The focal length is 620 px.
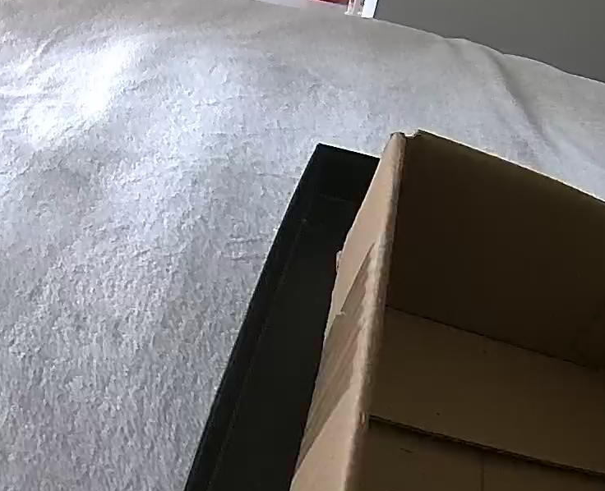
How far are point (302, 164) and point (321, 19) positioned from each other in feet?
1.08

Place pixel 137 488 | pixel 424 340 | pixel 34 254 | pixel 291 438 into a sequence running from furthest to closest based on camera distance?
1. pixel 34 254
2. pixel 424 340
3. pixel 291 438
4. pixel 137 488

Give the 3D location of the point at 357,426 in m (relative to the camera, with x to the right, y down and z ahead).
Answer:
(0.013, 0.041, 0.136)

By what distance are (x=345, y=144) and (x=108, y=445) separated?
0.30m

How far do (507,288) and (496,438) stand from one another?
0.07 meters

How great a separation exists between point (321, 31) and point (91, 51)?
244mm

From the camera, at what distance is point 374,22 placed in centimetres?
69.7

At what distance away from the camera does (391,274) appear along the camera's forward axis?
0.891ft

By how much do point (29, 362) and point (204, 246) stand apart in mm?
115

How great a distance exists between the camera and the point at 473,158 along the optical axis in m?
0.23

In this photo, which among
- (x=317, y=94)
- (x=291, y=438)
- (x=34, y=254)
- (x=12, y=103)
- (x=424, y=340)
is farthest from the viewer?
(x=317, y=94)

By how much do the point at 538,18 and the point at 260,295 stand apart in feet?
5.21

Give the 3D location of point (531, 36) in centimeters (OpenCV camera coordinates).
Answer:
(63.1, -61.7, 158.6)

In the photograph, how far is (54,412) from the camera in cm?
23.5

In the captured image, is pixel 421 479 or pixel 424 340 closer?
pixel 421 479

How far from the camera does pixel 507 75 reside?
0.64m

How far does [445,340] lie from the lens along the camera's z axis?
273mm

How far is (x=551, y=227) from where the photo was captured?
0.793 feet

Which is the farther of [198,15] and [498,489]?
[198,15]

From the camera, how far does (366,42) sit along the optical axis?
642mm

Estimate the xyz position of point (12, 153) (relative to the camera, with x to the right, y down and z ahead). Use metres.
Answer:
(-0.198, -0.071, 0.387)

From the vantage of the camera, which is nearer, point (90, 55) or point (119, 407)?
point (119, 407)

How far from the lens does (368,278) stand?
0.591 feet
